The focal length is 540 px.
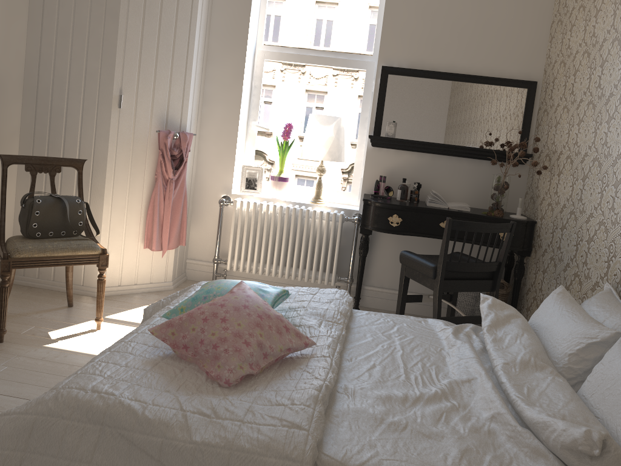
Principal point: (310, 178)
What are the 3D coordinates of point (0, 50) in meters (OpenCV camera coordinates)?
(-1.85, -0.77, 3.19)

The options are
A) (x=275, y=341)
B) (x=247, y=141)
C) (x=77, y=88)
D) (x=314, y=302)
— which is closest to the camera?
(x=275, y=341)

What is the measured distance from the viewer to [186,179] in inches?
150

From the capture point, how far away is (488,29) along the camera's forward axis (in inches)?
144

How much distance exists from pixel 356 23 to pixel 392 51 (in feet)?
1.54

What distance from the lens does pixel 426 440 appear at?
4.37ft

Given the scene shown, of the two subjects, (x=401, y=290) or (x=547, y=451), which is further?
(x=401, y=290)

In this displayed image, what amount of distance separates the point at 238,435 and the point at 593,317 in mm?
1419

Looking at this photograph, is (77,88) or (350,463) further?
(77,88)

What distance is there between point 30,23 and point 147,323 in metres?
2.46

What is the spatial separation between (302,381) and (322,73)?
116 inches

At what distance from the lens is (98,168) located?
340cm

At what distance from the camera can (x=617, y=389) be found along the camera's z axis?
1436mm

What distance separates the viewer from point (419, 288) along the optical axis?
152 inches

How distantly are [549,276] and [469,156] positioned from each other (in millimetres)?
1022

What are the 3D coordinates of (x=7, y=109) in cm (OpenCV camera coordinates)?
(-187, -43, 331)

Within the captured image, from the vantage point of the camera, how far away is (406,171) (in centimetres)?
381

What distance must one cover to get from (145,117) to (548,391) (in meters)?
2.82

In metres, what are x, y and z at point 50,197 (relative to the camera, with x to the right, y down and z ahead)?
(-1.39, 0.10, 2.87)

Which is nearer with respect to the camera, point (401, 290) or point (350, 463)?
point (350, 463)

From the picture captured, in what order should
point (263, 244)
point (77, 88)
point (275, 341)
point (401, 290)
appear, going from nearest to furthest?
point (275, 341) → point (401, 290) → point (77, 88) → point (263, 244)

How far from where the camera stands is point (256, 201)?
12.6 feet

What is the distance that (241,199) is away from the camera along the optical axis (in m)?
3.92
